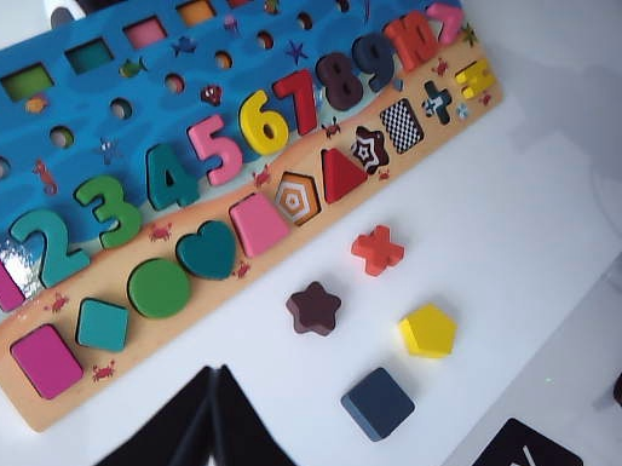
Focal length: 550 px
Compute the depth of the yellow pentagon in camera coordinates. (in millimeters) Roughly is fine.

363 millimeters.

Estimate the yellow pentagon's real width, not how big it looks in the image. (in millimeters) Roughly is fine.

38 millimeters.

The white table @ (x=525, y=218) is how far from the camera, in millimeters? Roughly is fine.

422 millimeters.

